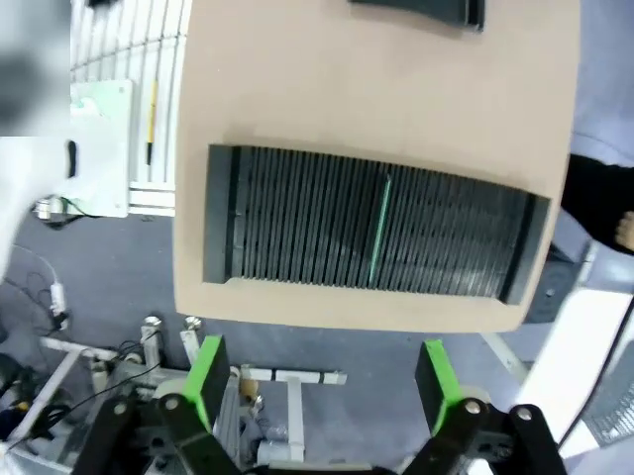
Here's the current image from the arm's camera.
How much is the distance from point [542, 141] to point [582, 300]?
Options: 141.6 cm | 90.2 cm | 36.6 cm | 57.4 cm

36.6 cm

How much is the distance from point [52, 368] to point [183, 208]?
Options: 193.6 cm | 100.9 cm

193.6 cm

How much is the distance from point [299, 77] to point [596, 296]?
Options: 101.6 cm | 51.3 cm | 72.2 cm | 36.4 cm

72.2 cm

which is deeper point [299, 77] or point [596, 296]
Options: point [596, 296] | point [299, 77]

point [596, 296]

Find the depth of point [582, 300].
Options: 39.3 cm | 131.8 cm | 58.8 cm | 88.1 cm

58.8 cm

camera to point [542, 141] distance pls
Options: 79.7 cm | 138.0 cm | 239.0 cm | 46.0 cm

46.0 cm

